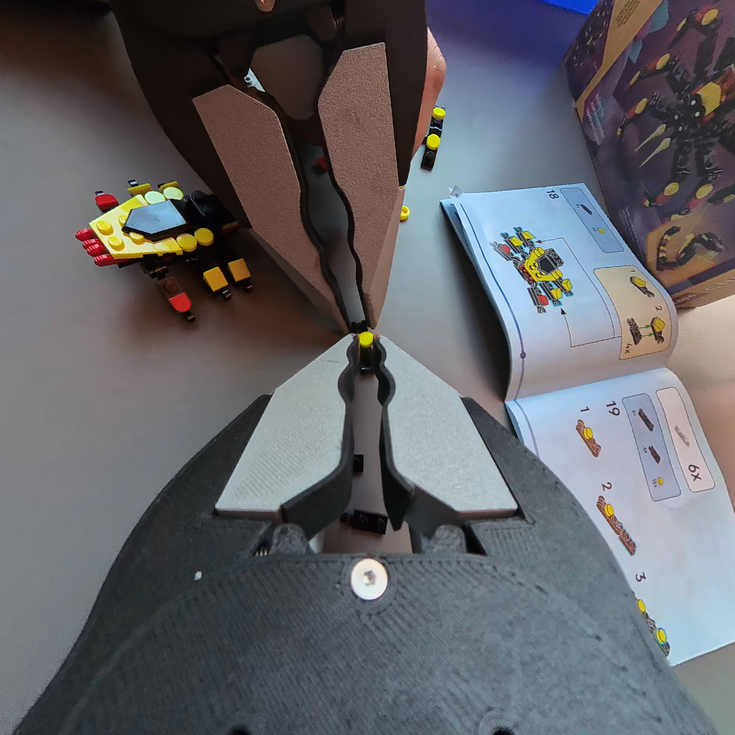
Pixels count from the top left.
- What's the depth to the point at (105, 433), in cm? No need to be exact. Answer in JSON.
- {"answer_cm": 14}
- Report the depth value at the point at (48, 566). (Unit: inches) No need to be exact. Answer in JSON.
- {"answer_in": 5}
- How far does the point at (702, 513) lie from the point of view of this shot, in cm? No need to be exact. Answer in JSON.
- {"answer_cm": 16}
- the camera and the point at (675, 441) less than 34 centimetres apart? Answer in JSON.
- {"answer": true}
